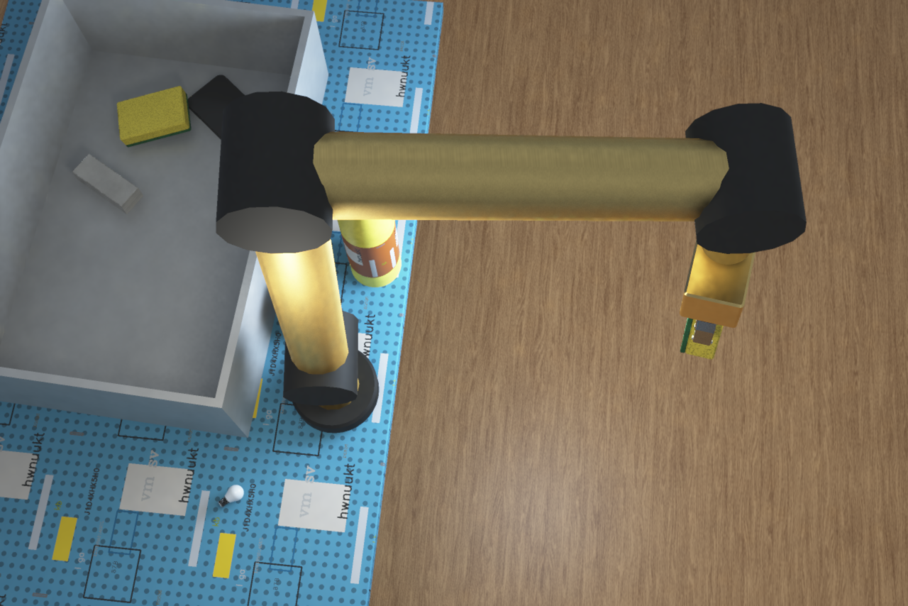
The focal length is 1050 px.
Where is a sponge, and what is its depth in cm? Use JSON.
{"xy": [153, 116], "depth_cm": 162.9}
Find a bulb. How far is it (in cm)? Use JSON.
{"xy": [232, 495], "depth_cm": 144.6}
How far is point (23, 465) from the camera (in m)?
1.484
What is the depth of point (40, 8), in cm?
154.4
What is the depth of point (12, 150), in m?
1.500
